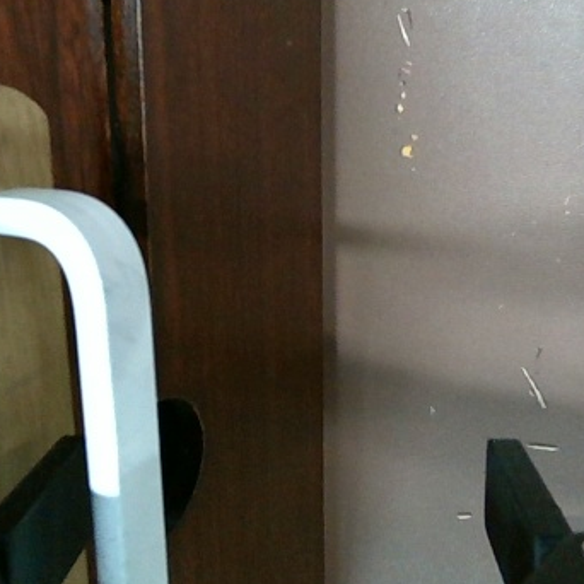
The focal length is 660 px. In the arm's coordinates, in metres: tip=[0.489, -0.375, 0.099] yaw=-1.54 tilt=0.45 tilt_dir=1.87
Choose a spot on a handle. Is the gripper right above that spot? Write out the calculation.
Handle: pixel (108, 367)
Where the gripper would land: (426, 307)
Error right in the picture ≈ -0.012 m
Error up in the picture ≈ 0.041 m, after correcting for the viewing angle (in raw pixels, the point is below the landing spot)
Picture right, in the arm's axes = (cos(yaw), sin(yaw)) = (cos(-1.54), sin(-1.54)) = (0.031, -1.000)
Picture up, in the arm's axes = (-sin(yaw), cos(yaw)) = (1.000, 0.031)
Move = error right × picture right + error up × picture up = -0.012 × (0.031, -1.000) + 0.041 × (1.000, 0.031) = (0.041, 0.013) m
Goal = tip + move = (0.489, -0.375) + (0.041, 0.013) = (0.530, -0.362) m
Distance to move = √(0.041² + 0.013²) = 0.043 m
Lined up (within 0.02 m)? 0.043 ≥ 0.02, so no
